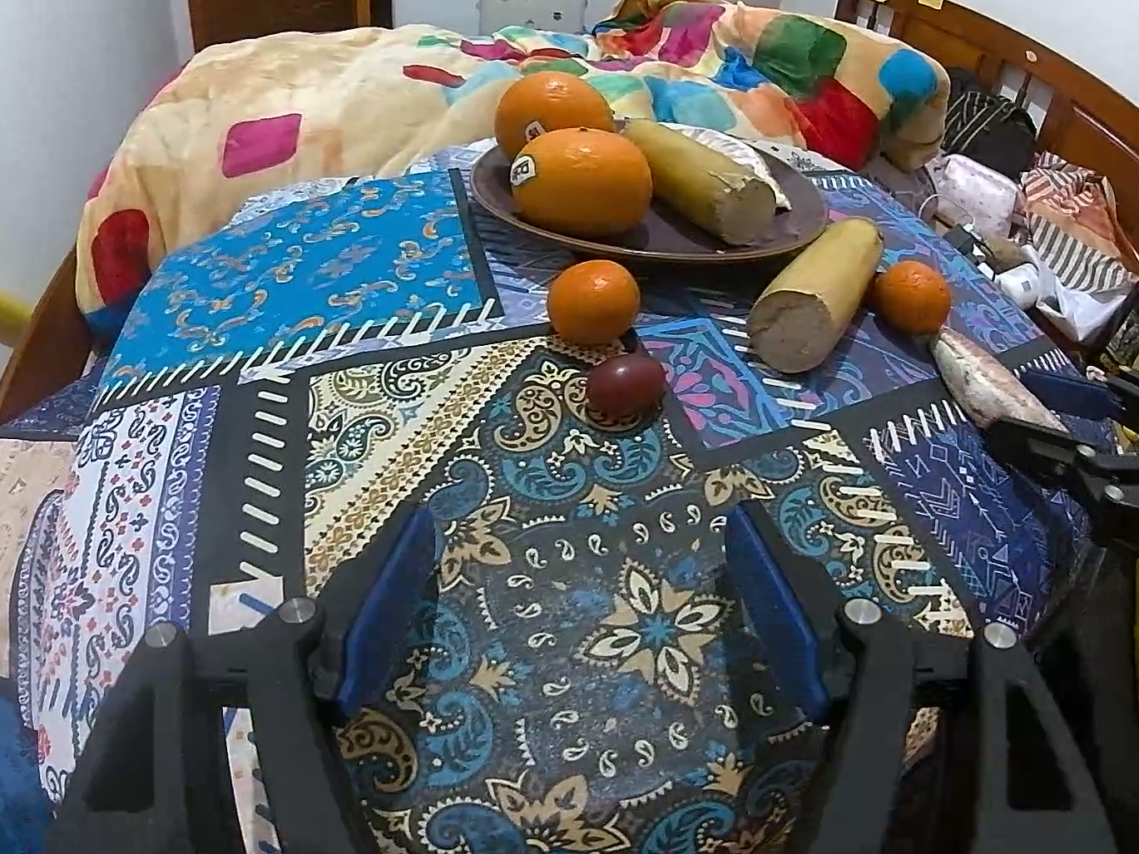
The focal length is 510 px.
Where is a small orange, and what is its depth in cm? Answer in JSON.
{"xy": [596, 296], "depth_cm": 17.3}
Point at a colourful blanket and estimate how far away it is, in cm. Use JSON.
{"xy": [258, 116], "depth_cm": 43.4}
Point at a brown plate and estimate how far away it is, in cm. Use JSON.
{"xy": [670, 239], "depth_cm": 23.5}
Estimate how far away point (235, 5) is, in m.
1.490
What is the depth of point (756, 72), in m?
0.668
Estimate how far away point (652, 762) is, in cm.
8.8
